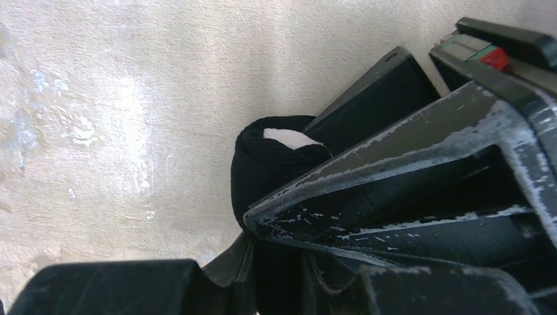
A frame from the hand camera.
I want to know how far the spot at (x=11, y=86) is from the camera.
Roughly 0.118 meters.
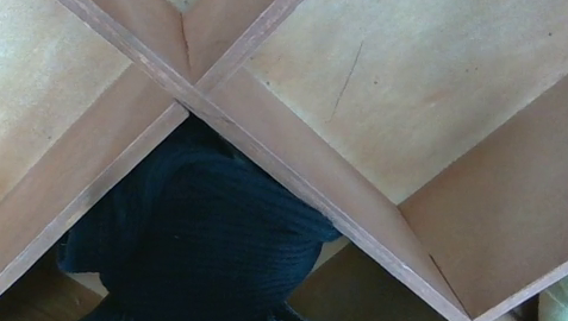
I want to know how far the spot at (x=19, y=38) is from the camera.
Roughly 0.117 meters.
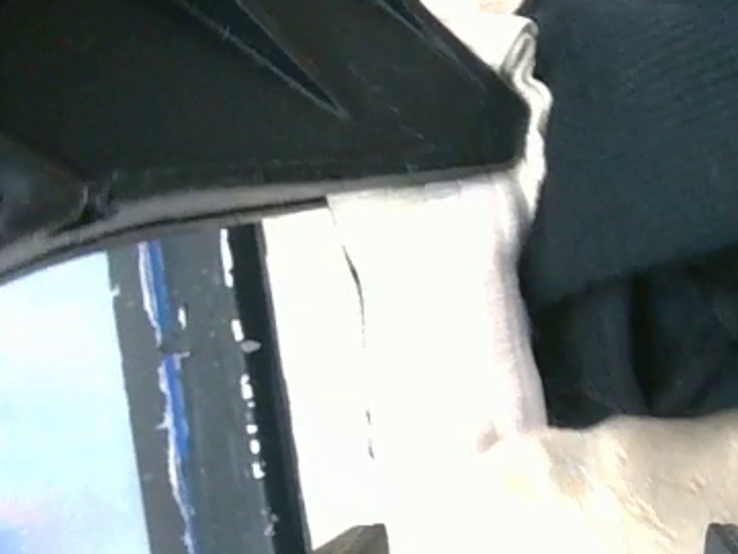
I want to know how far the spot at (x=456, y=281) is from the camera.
Roughly 0.150 meters.
